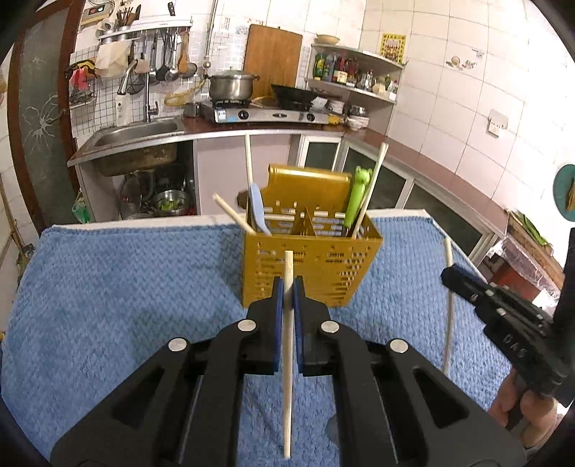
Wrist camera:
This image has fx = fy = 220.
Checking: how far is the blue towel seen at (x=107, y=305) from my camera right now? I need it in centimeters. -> 23 cm
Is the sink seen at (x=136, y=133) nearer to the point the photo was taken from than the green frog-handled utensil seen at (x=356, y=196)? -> no
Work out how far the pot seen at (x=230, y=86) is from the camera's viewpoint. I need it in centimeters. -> 95 cm
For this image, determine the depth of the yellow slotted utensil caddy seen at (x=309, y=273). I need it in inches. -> 10 in
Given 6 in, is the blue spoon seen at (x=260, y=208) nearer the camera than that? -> no
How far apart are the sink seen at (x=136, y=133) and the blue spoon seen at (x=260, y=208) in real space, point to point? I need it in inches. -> 42 in
